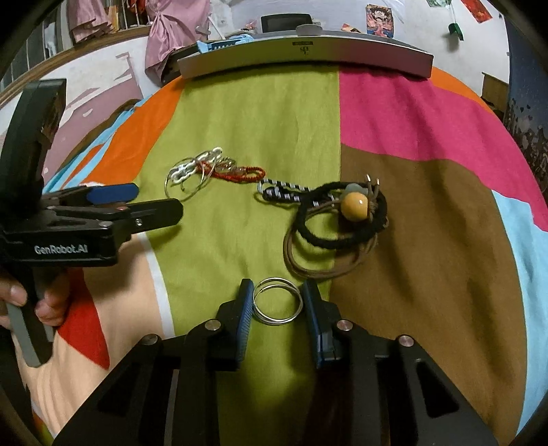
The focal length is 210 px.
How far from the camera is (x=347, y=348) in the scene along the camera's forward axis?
68 mm

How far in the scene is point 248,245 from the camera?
0.446 ft

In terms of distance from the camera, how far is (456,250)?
89 mm

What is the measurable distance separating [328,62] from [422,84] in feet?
0.391

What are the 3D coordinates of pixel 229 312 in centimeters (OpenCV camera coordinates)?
(-2.1, 3.7, 8.9)

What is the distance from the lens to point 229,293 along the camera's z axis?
4.47 inches

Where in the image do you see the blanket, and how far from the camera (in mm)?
[240, 113], 202 mm

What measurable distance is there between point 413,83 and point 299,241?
9.07 inches

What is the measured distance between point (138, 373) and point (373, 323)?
103 millimetres

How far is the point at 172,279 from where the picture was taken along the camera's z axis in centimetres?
12.0

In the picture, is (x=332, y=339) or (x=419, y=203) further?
(x=419, y=203)

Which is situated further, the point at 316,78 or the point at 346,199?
the point at 316,78

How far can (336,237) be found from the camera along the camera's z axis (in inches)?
5.06

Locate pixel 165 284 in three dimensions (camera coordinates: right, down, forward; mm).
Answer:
(-70, 34, 116)

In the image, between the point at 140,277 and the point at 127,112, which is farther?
the point at 127,112

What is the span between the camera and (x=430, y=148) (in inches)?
4.88

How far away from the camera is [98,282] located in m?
0.112

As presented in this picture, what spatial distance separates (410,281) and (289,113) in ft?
0.582
